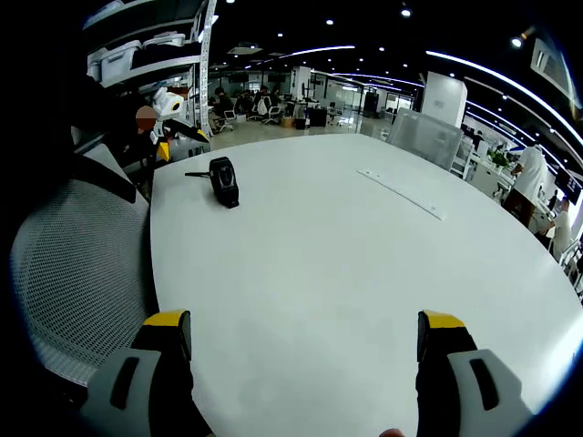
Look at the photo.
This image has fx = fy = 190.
In camera coordinates, the surface at 161,235 has a depth of 299 millimetres.
The surface at 278,147 and the surface at 250,75 sit about 6701 millimetres from each other.
Between the surface at 293,227 and the surface at 312,109, the distance is 5311 millimetres.
The actual distance between the surface at 412,248 and the surface at 147,253 is close to 505 millimetres.
